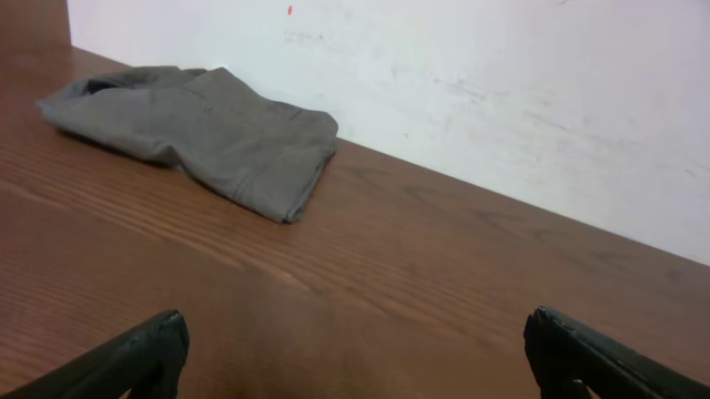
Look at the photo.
Prompt: To get my fingers lined up with the grey garment at pixel (179,116), which way and how far do I move sideways? [m] Just the number. Positive means right.
Response: -0.211

Prompt: Along the approach vector, what's the offset from the TCP to the grey garment at pixel (179,116)? [m] Just the number.
Response: 0.353

